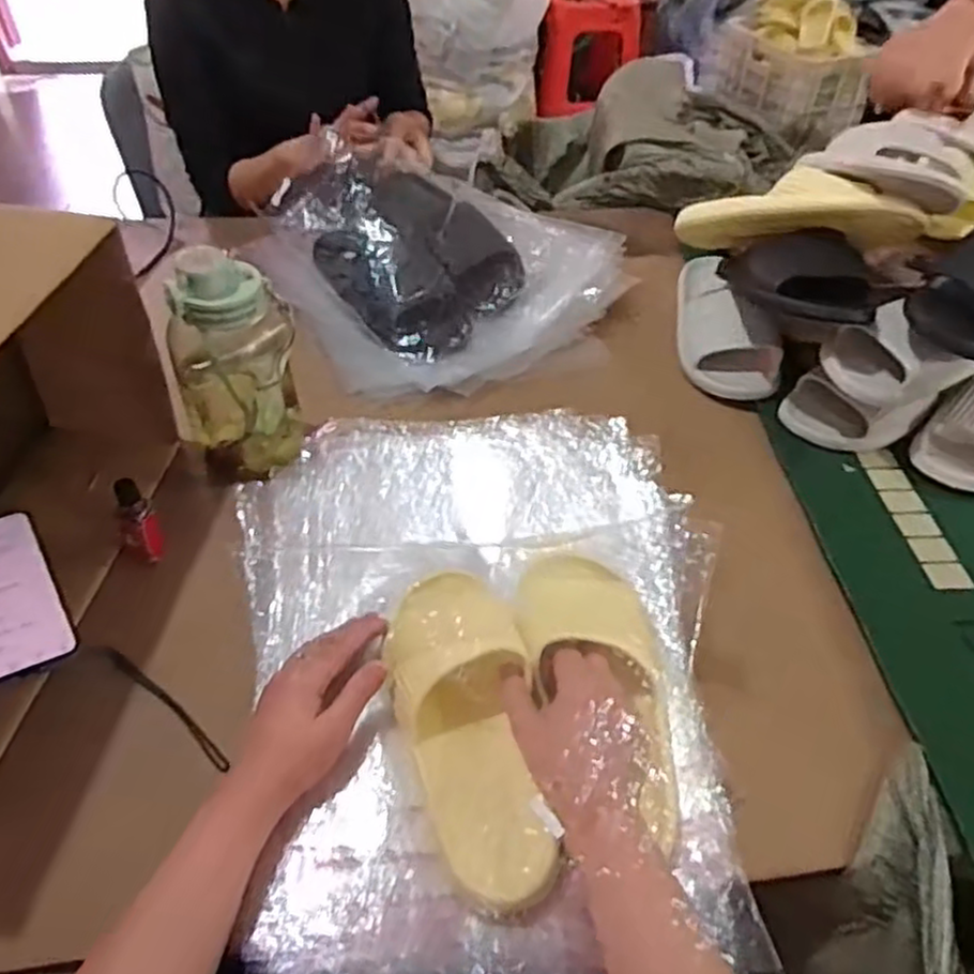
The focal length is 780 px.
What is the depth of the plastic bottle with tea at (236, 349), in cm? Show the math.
Edge pixels: (216, 247), (245, 480)
True size across the view ≈ 21.7 cm
Size in pixels = √((245 − 216)² + (480 − 247)²) = 235 px
Distance = focal length × true size ÷ size in pixels = 780 × 21.7 ÷ 235 = 72.0 cm
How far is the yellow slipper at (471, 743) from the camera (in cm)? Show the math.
Edge pixels: (438, 574), (508, 912)
True size across the view ≈ 24.7 cm
Size in pixels = √((508 − 438)² + (912 − 574)²) = 345 px
Distance = focal length × true size ÷ size in pixels = 780 × 24.7 ÷ 345 = 55.8 cm
